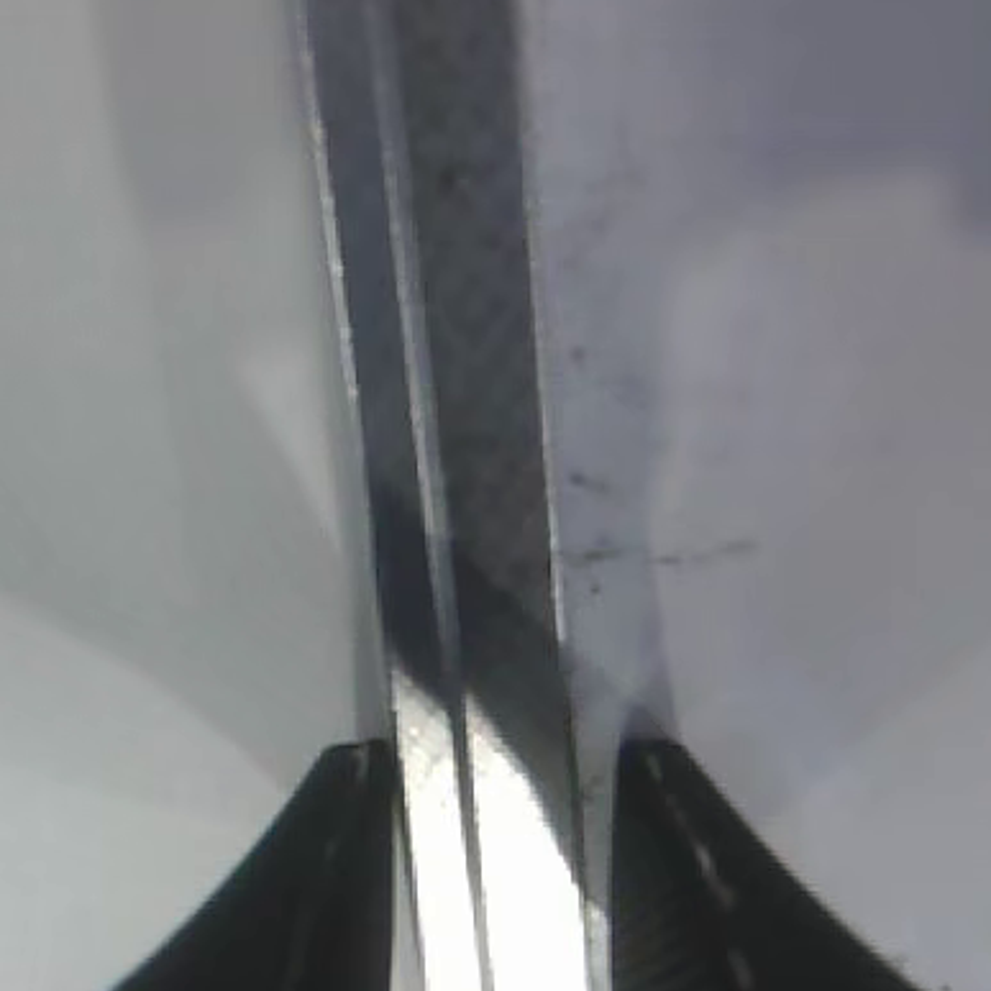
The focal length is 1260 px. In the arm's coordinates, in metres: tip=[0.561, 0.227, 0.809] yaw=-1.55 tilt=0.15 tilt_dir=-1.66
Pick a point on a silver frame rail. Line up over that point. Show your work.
Silver frame rail: pixel (469, 705)
Going straight down, the gripper lands at: (495, 800)
Gap right in the picture ~ -0.003 m
Gap up in the picture ~ 0.011 m
Picture right, in the arm's axes = (cos(yaw), sin(yaw)) = (cos(-1.55), sin(-1.55)) = (0.021, -1.000)
Picture up, in the arm's axes = (-sin(yaw), cos(yaw)) = (1.000, 0.021)
Move = gap right * picture right + gap up * picture up = -0.003 * (0.021, -1.000) + 0.011 * (1.000, 0.021) = (0.011, 0.003) m
New position = tip + move = (0.561, 0.227) + (0.011, 0.003) = (0.572, 0.230) m
Distance to move = sqrt(0.011**2 + 0.003**2) = 0.011 m
Lined up already (within 0.02 m)? 0.011 < 0.02, so yes
